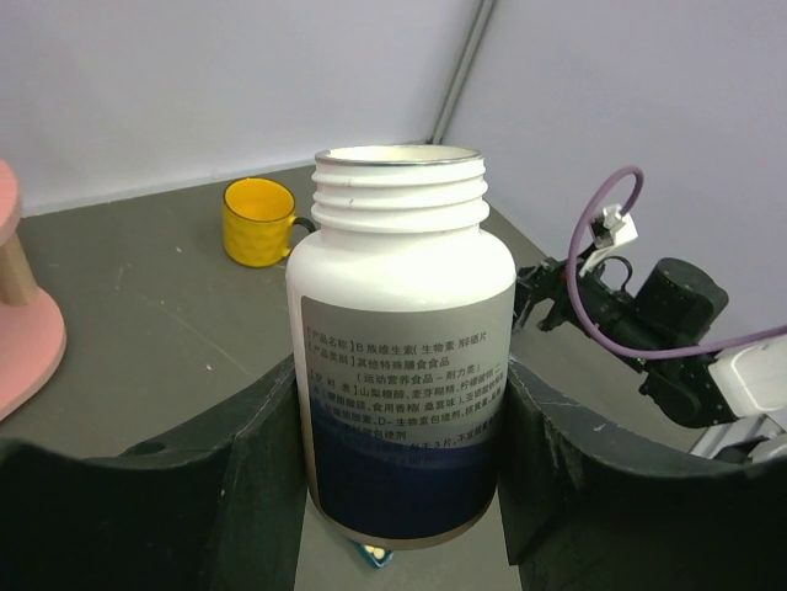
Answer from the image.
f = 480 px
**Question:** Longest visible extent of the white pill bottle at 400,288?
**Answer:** 90 millimeters.

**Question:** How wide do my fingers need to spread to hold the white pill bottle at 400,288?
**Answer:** 46 millimeters.

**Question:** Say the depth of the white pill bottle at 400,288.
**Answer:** 87 millimeters.

